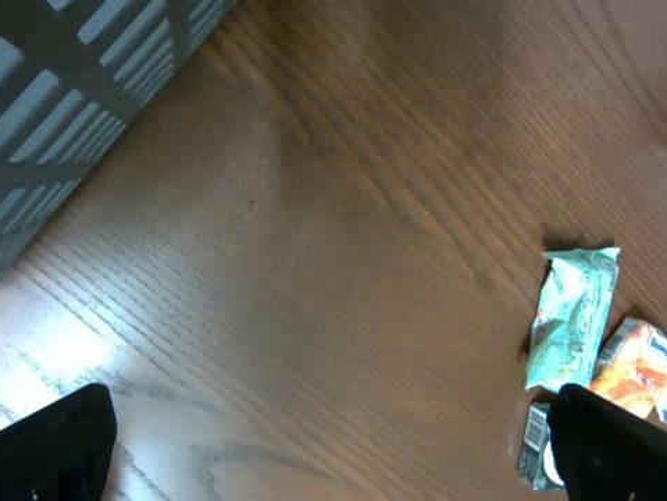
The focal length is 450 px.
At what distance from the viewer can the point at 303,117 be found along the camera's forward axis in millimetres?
299

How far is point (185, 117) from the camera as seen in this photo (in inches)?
11.06

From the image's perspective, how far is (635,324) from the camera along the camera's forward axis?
0.362m

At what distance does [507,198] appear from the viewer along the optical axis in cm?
34.2

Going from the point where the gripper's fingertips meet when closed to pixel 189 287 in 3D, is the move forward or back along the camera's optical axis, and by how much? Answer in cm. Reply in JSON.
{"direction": "forward", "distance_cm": 19.8}

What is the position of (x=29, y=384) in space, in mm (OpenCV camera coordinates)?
(-189, 84, 276)

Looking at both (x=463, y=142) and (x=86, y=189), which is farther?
(x=463, y=142)

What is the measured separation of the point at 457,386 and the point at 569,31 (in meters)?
0.283

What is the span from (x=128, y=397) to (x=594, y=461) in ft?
0.941

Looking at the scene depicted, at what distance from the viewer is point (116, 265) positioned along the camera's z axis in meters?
0.281

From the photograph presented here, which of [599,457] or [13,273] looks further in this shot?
[13,273]

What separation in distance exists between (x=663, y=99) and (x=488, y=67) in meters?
0.162

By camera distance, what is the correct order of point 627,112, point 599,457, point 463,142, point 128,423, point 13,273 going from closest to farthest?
point 599,457 → point 13,273 → point 128,423 → point 463,142 → point 627,112

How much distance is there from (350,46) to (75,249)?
219 mm

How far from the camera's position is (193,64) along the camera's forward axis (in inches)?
10.96

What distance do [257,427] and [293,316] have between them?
8.3 cm

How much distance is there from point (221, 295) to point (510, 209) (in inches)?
8.75

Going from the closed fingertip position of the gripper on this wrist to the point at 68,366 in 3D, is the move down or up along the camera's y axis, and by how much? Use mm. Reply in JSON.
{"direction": "down", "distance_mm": 39}

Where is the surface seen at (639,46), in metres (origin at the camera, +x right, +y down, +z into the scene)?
(0.242, -0.161, 0.356)

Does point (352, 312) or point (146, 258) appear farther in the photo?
point (352, 312)

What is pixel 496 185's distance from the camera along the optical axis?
339 millimetres

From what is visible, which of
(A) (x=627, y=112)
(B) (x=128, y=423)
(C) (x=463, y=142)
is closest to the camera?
(B) (x=128, y=423)

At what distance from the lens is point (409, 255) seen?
0.329 meters

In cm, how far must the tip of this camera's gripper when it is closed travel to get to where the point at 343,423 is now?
25.4

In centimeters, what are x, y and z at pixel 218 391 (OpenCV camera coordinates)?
(-7.8, 9.6, 30.6)

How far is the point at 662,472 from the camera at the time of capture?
6.2 cm

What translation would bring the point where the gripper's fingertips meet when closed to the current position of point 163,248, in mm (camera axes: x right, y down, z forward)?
(-107, -35, 191)
